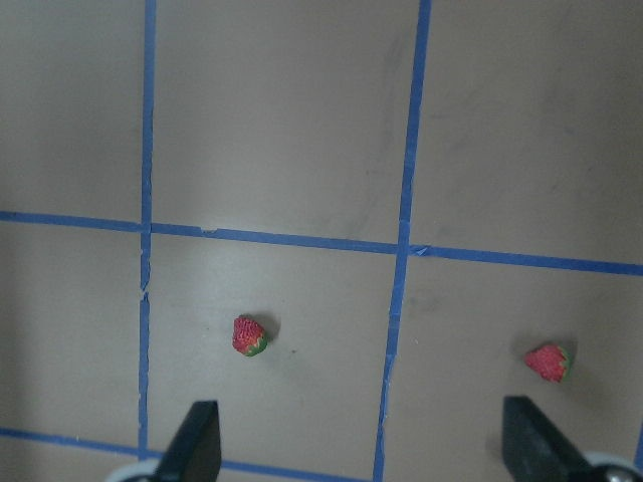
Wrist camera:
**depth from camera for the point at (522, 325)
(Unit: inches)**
16.7 in.

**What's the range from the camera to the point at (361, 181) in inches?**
16.5 in.

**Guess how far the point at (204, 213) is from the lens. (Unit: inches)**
17.3 in.

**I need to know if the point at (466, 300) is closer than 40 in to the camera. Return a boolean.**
True

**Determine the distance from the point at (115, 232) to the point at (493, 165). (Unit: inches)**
14.1 in.

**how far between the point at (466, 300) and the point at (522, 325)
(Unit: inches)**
2.2 in.

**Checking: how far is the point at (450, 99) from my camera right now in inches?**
15.8 in.

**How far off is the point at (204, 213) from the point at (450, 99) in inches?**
9.6 in.

